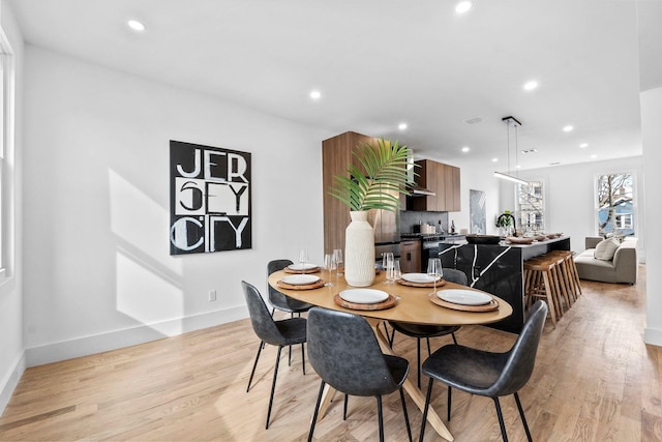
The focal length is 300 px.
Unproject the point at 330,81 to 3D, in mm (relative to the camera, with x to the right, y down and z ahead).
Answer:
(-5, -1418, 3002)

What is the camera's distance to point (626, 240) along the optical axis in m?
6.49

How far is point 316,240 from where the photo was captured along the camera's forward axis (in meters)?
4.28

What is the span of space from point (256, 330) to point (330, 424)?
71cm

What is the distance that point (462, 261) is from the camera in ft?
11.2

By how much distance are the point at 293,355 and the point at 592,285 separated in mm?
5591

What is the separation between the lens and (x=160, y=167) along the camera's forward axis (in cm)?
302

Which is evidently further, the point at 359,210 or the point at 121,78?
the point at 121,78

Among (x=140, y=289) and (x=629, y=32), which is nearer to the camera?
(x=629, y=32)

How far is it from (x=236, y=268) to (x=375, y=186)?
7.27ft

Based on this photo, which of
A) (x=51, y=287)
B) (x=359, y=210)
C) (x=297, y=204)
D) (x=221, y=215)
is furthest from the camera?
(x=297, y=204)

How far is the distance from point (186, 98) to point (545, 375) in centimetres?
416

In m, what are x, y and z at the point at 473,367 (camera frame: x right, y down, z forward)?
(0.73, 0.75, 1.51)

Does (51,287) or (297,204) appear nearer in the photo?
(51,287)

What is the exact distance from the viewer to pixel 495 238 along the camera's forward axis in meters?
3.35

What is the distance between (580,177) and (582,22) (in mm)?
7272

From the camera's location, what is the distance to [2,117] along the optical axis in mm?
2047

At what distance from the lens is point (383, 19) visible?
6.91 feet

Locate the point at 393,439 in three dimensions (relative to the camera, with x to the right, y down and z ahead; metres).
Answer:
(0.34, 1.20, 1.62)

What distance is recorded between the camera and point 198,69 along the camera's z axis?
2.79 m

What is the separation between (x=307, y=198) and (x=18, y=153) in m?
2.83

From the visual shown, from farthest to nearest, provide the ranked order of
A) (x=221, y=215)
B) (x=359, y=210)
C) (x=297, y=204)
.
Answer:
(x=297, y=204)
(x=221, y=215)
(x=359, y=210)

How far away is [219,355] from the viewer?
104 inches
